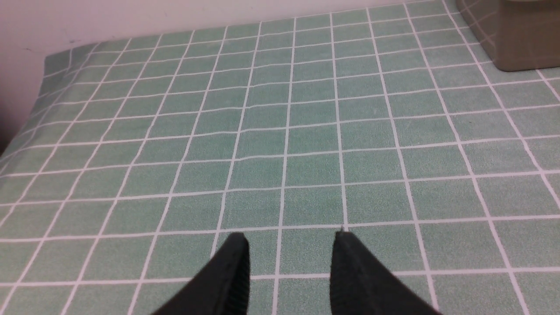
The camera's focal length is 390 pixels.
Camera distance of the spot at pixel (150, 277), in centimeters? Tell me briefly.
28.1 cm or so.

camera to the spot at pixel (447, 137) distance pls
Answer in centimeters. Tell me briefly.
The spot at pixel (447, 137) sits about 33.8 cm away.

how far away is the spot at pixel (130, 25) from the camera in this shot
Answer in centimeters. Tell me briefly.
57.3 cm or so.

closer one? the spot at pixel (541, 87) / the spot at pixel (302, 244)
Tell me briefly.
The spot at pixel (302, 244) is closer to the camera.

